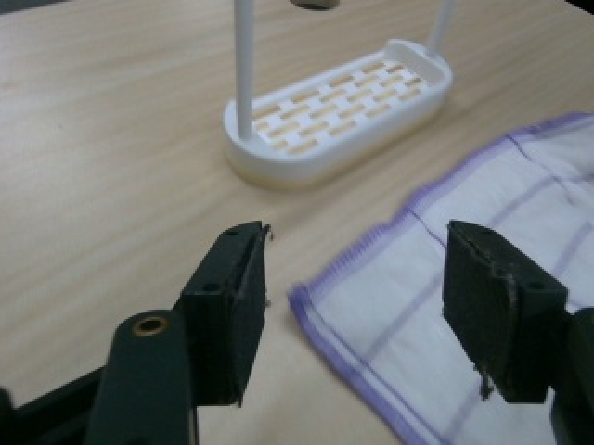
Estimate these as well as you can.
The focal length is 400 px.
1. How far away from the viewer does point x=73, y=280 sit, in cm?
It's about 18.7 cm away.
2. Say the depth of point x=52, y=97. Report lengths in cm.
About 25.8 cm.
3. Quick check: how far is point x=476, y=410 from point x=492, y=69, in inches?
Looks like 10.8 in.
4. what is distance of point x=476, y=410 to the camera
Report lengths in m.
About 0.165 m.
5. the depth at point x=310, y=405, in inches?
Maybe 6.4 in.
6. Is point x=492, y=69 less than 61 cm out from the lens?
Yep
